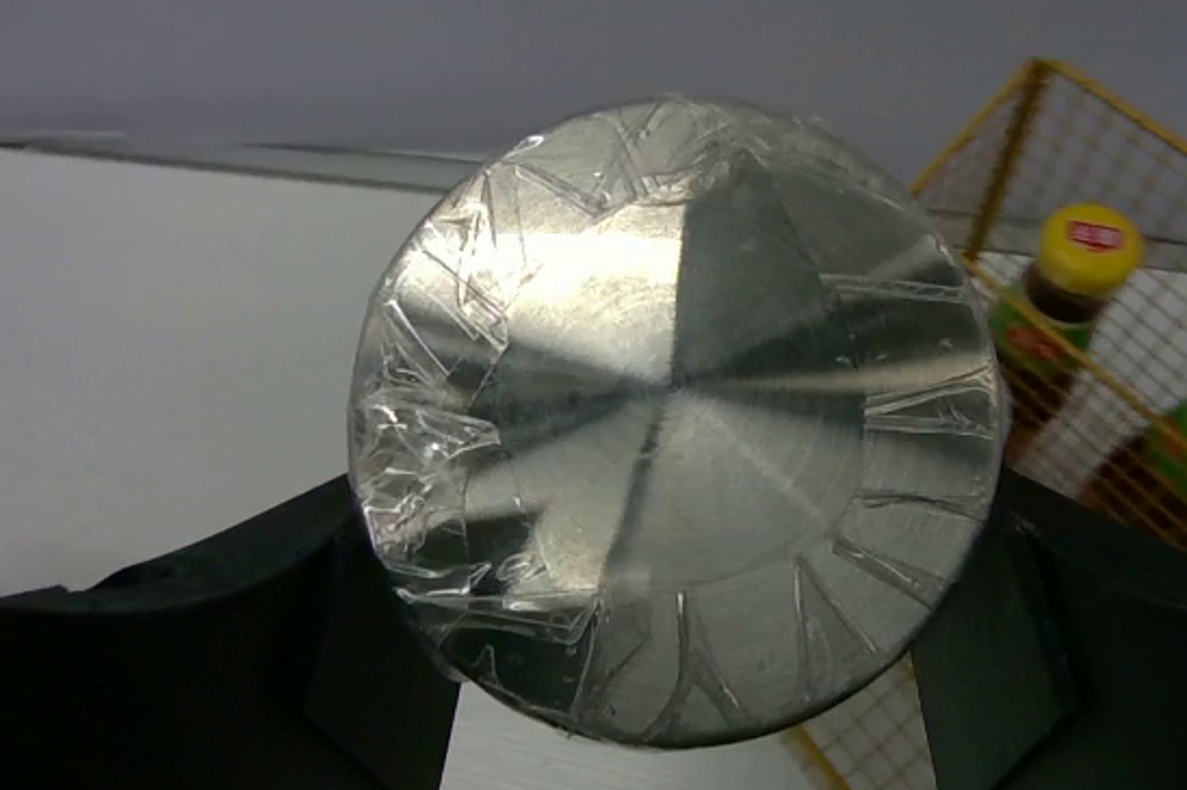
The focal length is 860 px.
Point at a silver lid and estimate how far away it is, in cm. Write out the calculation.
Location: (676, 453)
Opposite edges: (408, 602), (943, 246)
Span in pixels = √((943 - 408)² + (602 - 246)²) = 643 px
Actual span ≈ 6.6 cm
Depth = focal length × actual span / span in pixels = 860 × 6.6 / 643 = 8.8 cm
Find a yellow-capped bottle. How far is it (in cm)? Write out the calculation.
Location: (1086, 260)
Opposite edges: (998, 300), (1086, 347)
Span in pixels = √((1086 - 998)² + (347 - 300)²) = 100 px
Actual span ≈ 3.8 cm
Depth = focal length × actual span / span in pixels = 860 × 3.8 / 100 = 32.7 cm
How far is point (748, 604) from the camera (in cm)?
8.3
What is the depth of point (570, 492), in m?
0.086
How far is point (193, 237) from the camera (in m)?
0.606
